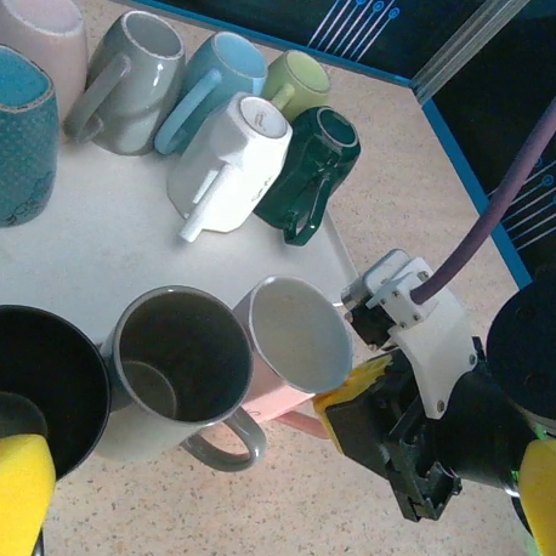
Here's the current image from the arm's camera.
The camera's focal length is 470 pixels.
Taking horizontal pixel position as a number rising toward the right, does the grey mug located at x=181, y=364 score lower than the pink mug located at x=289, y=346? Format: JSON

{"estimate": "yes"}

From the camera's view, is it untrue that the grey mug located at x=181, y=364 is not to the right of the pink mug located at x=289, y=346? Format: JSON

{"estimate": "no"}

